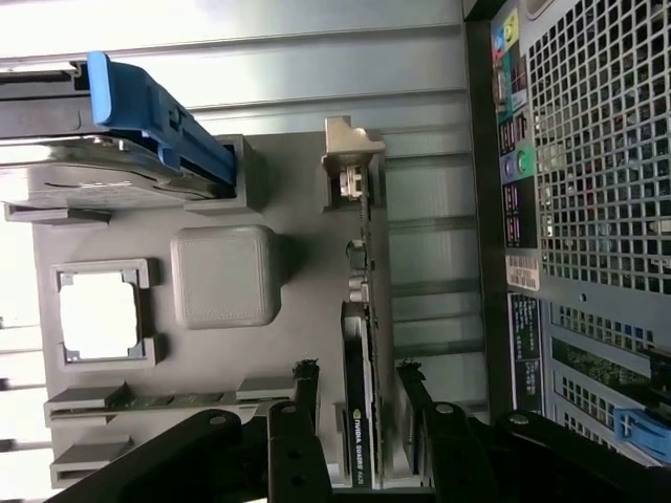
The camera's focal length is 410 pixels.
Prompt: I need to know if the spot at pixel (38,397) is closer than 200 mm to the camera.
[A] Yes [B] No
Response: B

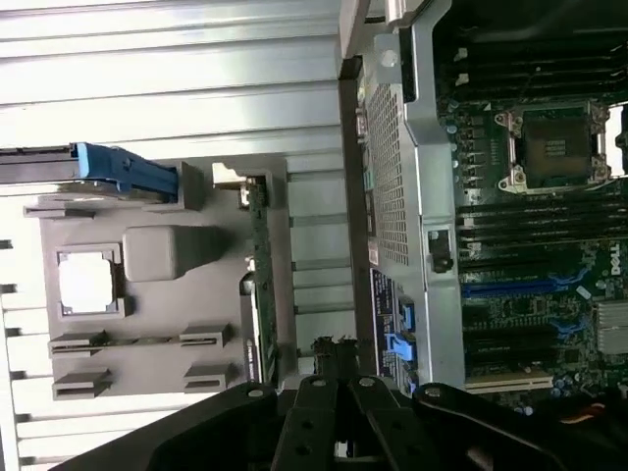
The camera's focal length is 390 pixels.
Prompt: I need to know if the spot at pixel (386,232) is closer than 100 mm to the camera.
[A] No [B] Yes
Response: A

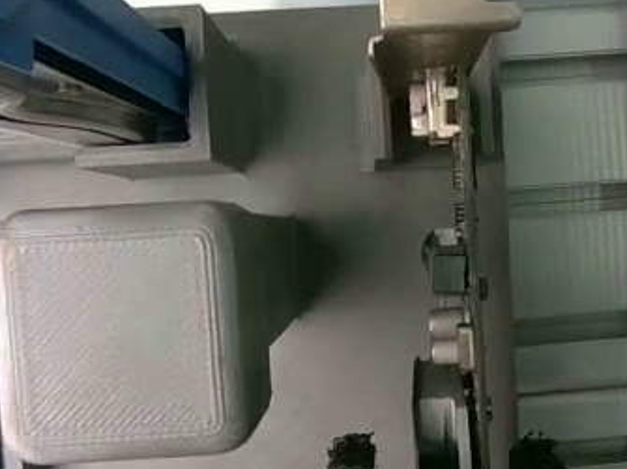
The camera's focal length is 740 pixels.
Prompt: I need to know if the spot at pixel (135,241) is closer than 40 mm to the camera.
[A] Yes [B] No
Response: B

